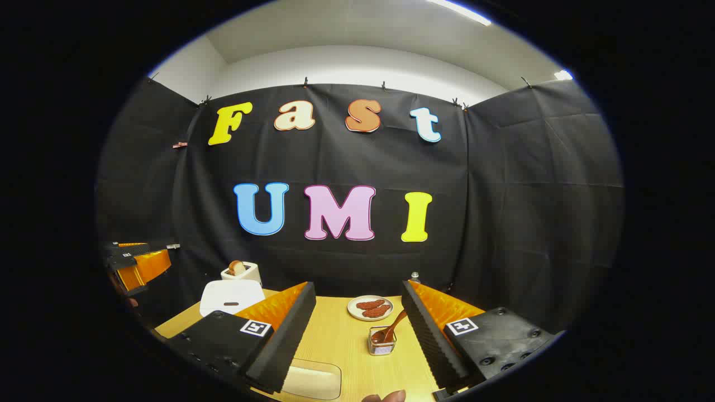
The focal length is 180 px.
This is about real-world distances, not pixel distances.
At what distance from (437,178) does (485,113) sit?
0.745 metres

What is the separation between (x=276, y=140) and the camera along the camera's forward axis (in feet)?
2.811

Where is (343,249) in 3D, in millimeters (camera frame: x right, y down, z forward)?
(-81, 264, 918)

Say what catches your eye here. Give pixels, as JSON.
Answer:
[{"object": "chopstick holder", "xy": [382, 341]}]

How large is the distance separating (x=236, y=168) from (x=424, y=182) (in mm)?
1073

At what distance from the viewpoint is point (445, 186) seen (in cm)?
99.4

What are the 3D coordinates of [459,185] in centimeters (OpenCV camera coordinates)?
(63.9, -15.0, 101.2)

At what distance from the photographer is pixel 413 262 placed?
3.143 feet

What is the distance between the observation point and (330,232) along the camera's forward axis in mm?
910

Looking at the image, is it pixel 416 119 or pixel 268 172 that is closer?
pixel 268 172

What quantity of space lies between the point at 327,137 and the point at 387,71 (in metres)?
0.908

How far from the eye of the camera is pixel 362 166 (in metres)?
0.921

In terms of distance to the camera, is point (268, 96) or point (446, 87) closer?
point (268, 96)

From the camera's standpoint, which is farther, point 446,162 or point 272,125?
point 446,162

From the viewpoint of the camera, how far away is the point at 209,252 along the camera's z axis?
731 millimetres

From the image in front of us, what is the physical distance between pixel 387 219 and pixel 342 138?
55.0 centimetres

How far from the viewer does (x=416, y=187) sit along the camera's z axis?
964 mm

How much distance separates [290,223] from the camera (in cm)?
88.5
